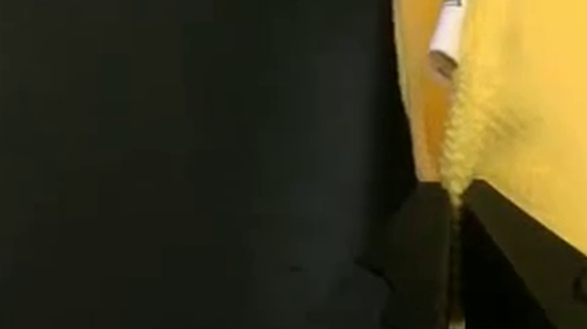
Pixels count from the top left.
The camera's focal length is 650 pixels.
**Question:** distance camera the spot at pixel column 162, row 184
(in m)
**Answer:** About 0.18 m.

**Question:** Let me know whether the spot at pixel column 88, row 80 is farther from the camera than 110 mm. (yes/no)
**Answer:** yes

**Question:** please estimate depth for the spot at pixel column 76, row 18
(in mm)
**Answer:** It's about 201 mm away.

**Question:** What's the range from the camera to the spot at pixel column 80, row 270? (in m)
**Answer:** The depth is 0.17 m.

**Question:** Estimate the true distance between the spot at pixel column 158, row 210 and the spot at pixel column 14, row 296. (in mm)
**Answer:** Around 38 mm, point to point.

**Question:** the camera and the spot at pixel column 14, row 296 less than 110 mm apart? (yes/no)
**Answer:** no

